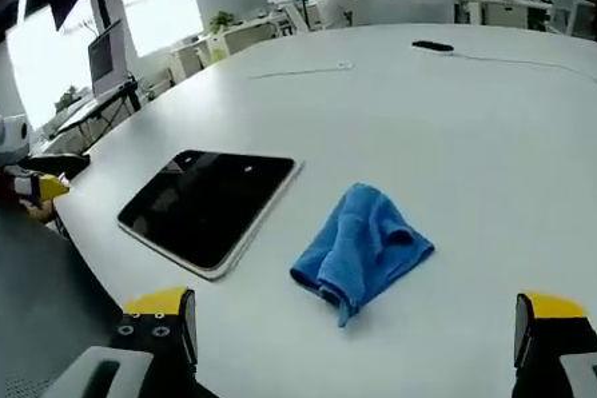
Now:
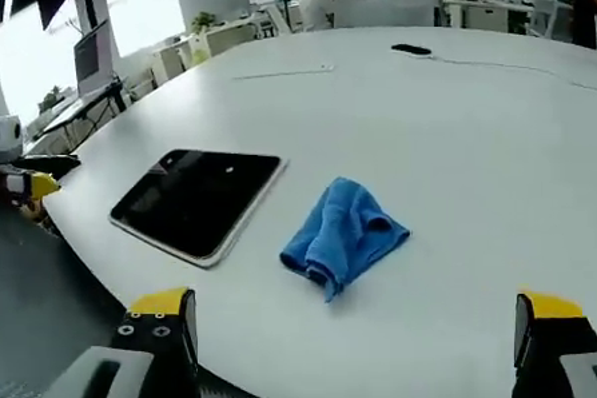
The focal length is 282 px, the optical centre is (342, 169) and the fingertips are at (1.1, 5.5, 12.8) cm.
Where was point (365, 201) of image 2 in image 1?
[385, 209]
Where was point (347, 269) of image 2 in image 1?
[364, 289]
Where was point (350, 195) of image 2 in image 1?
[369, 203]
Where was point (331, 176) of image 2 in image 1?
[349, 182]
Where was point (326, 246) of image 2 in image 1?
[341, 262]
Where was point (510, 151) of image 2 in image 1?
[538, 154]
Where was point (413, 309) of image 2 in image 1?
[434, 333]
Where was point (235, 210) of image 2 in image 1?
[246, 217]
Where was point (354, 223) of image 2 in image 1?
[372, 235]
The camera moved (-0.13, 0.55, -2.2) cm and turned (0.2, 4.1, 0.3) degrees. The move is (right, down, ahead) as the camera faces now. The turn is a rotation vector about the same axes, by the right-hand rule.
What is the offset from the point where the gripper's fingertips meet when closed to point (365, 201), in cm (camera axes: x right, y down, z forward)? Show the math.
In image 1: (385, 209)
Lens distortion: small
Without the rotation = (385, 209) rotated by (-0.2, -4.1, -0.3) degrees = (365, 209)
Parallax in y = 209 - 201 = 8 px, too small to triangulate
Depth by eye ~ 24.3 cm
Right of the camera = (x - centre x) * depth / focal length = (365 - 342) * 24.3 / 282 = 2.0 cm
Down from the camera = (y - centre y) * depth / focal length = (201 - 169) * 24.3 / 282 = 2.8 cm
Offset = (right, down, depth) - fingertips = (2.0, 2.8, 24.3) - (1.1, 5.5, 12.8) = (0.9, -2.7, 11.5) cm
Between the fingers? no
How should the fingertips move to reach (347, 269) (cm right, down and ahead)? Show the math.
In image 1: (364, 289)
Lens distortion: too large to triangulate
Depth by eye ~ 18.4 cm
Right of the camera ~ 0.4 cm
Down from the camera ~ 6.8 cm
Offset = (right, down, depth) - fingertips = (0.4, 6.8, 18.4) - (1.1, 5.5, 12.8) = (-0.7, 1.3, 5.6) cm
Between the fingers? no
